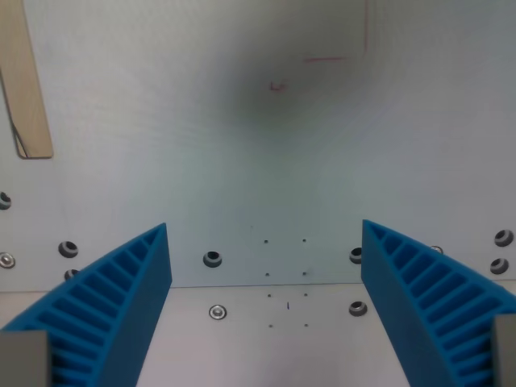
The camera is 16.2in above the tabletop.
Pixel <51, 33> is 0.0in above the tabletop.
